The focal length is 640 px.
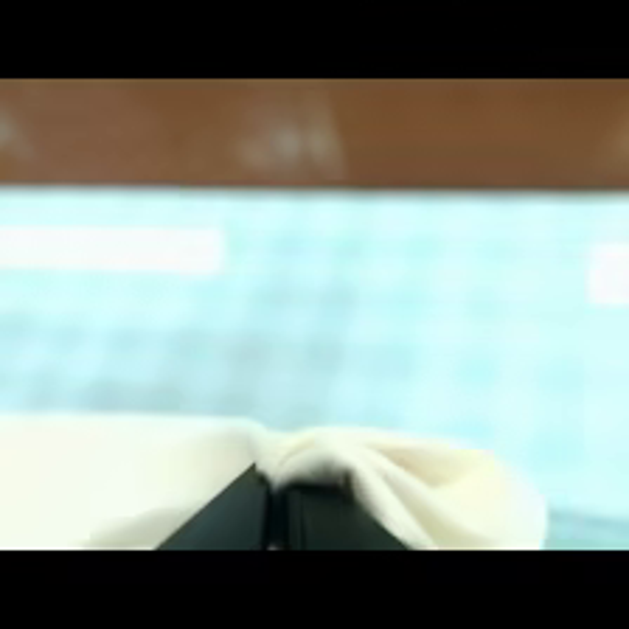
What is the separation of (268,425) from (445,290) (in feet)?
0.77

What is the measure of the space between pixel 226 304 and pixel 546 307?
1.120ft

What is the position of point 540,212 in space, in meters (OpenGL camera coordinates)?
(0.290, 0.149, -0.700)

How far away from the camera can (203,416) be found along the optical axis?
2.220 ft

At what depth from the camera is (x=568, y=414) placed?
23.02 inches

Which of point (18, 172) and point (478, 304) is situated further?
point (18, 172)

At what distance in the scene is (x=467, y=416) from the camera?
60.7 centimetres

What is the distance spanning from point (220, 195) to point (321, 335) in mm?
260

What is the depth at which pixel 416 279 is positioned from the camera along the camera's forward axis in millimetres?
697

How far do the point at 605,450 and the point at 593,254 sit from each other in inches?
8.41

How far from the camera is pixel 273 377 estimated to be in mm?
679

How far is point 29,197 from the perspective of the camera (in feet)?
2.99

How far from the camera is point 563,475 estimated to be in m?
0.56

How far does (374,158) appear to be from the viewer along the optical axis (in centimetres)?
78.8

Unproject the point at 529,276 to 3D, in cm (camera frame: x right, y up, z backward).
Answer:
(26.5, 7.5, -66.6)

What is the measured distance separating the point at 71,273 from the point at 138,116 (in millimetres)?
237

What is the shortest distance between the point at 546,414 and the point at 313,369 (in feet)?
0.74

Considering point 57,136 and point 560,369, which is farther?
point 57,136

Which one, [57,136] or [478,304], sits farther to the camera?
[57,136]

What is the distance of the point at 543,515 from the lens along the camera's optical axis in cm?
54.4

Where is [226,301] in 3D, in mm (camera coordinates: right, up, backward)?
(-54, 55, -742)
